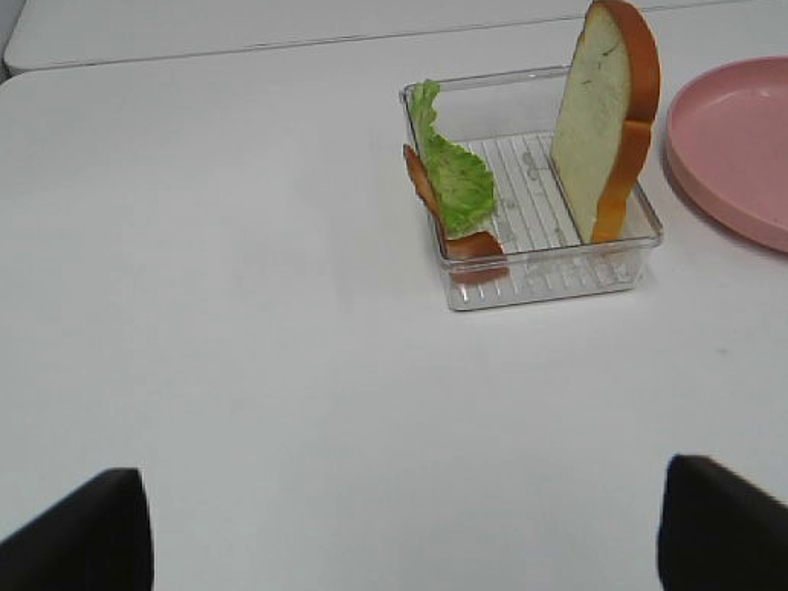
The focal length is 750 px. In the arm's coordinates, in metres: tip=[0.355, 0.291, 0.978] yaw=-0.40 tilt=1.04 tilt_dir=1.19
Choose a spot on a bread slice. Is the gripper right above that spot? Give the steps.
Bread slice: at (608, 109)
Where the gripper would land: below the image
Offset right in the image ≈ 0.121 m
Offset up in the image ≈ 0.325 m
Image right, in the arm's axes = (cos(yaw), sin(yaw)) = (cos(-0.40), sin(-0.40)) = (0.921, -0.389)
Image up, in the arm's axes = (-sin(yaw), cos(yaw)) = (0.389, 0.921)
Move = offset right * image right + offset up * image up = 0.121 * (0.921, -0.389) + 0.325 * (0.389, 0.921) = (0.238, 0.252) m
New position = tip + move = (0.355, 0.291) + (0.238, 0.252) = (0.593, 0.543) m
Length of the move = sqrt(0.238^2 + 0.252^2) = 0.347 m
Lined up (within 0.02 m)? 0.347 >= 0.02, so no
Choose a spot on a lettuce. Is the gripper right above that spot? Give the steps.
Lettuce: at (461, 180)
Where the gripper would land: below the image
Offset right in the image ≈ 0.042 m
Offset up in the image ≈ 0.361 m
Image right, in the arm's axes = (cos(yaw), sin(yaw)) = (cos(-0.40), sin(-0.40)) = (0.921, -0.389)
Image up, in the arm's axes = (-sin(yaw), cos(yaw)) = (0.389, 0.921)
Move = offset right * image right + offset up * image up = 0.042 * (0.921, -0.389) + 0.361 * (0.389, 0.921) = (0.179, 0.316) m
New position = tip + move = (0.355, 0.291) + (0.179, 0.316) = (0.534, 0.607) m
Length of the move = sqrt(0.179^2 + 0.316^2) = 0.363 m
Lined up (within 0.02 m)? 0.363 >= 0.02, so no
